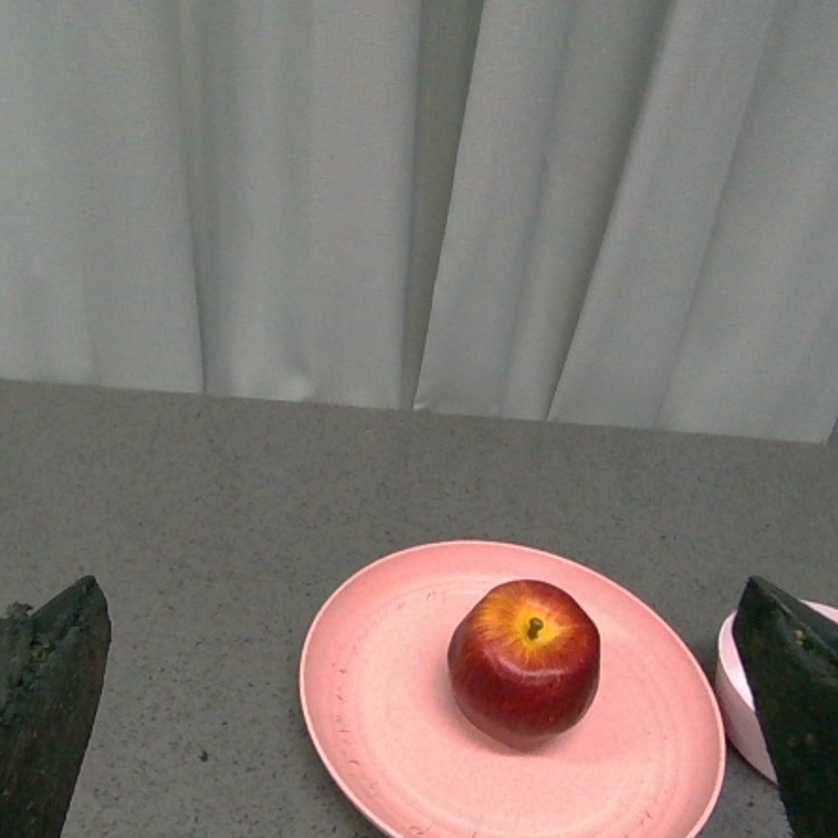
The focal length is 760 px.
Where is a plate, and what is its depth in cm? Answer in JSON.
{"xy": [586, 812], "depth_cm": 37.8}
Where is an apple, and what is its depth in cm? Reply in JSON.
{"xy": [523, 659], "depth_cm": 37.0}
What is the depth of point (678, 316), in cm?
64.1
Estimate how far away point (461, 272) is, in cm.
62.9
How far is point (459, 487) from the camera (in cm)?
61.7
